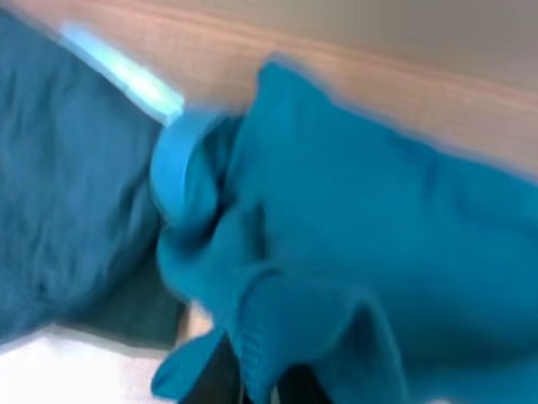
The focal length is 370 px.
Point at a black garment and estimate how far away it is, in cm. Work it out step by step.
Location: (30, 219)
Edge pixels: (29, 28), (43, 324)
Span in the image = √((43 − 29)² + (324 − 28)²) = 296 px
Real span ≈ 26.7 cm
Depth = focal length × real span ÷ span in the image = 370 × 26.7 ÷ 296 = 33.4 cm
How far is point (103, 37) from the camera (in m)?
0.445
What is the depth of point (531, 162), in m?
0.495
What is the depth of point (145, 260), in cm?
37.0
